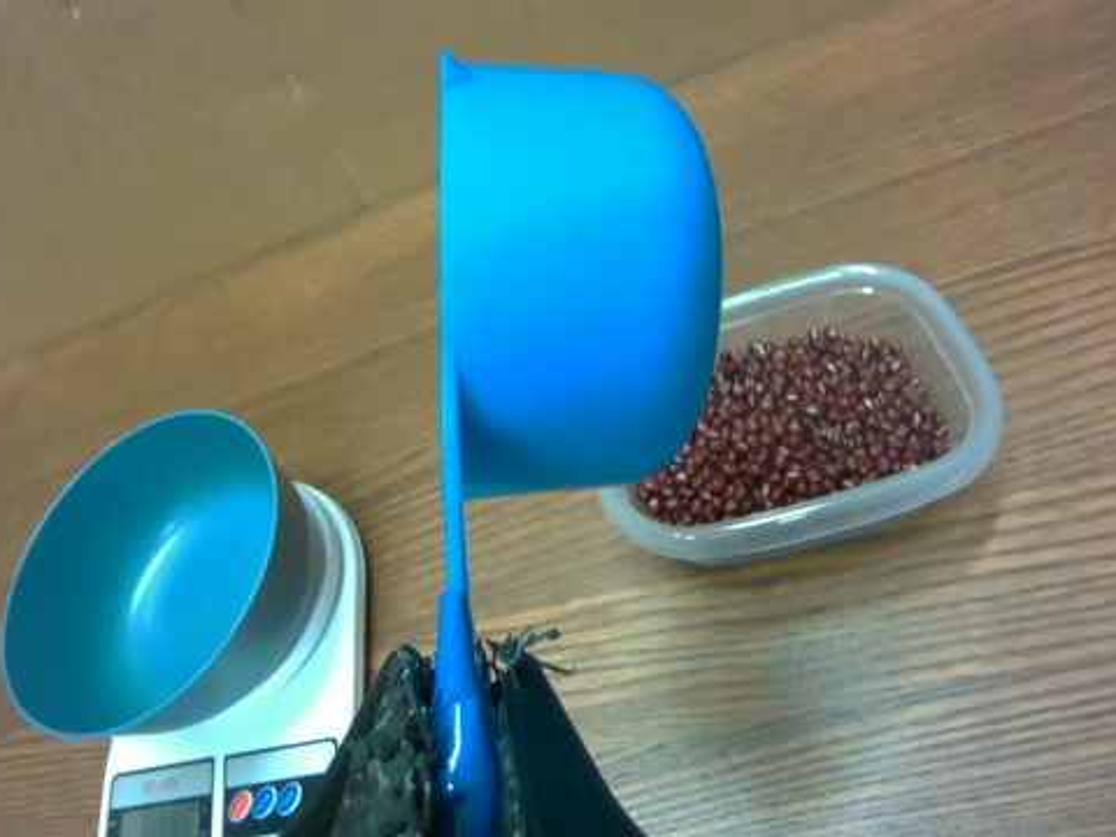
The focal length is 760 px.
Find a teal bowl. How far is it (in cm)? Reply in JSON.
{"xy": [156, 607], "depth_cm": 43.4}
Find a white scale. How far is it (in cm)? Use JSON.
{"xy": [208, 780], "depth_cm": 38.3}
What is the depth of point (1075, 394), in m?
0.341
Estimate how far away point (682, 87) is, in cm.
56.4
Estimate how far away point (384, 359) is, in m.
0.527
